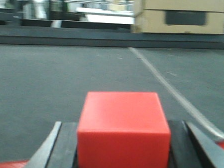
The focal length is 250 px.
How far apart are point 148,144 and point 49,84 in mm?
785

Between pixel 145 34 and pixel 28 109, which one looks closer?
pixel 28 109

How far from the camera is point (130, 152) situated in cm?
9.0

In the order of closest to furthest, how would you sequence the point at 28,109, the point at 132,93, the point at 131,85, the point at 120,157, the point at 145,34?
1. the point at 120,157
2. the point at 132,93
3. the point at 28,109
4. the point at 131,85
5. the point at 145,34

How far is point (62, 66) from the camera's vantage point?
100.6 cm

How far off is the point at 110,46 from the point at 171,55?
1.035ft

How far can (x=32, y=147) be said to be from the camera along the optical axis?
1.752ft

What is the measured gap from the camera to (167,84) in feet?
2.96

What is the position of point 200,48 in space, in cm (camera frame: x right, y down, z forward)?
(49.2, -20.1, 135.5)

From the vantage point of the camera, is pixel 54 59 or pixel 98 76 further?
pixel 54 59

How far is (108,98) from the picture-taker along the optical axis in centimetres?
10.8

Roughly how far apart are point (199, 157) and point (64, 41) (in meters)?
1.19

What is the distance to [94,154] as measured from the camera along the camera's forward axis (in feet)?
0.30

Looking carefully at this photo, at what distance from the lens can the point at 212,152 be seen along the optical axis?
0.09 meters

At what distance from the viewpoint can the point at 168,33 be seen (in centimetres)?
123.7

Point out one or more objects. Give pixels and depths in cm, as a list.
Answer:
- magnetic block (122, 144): 8.9 cm

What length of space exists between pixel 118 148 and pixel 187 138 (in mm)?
29

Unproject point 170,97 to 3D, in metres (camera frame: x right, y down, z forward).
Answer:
(0.189, 0.042, 0.804)
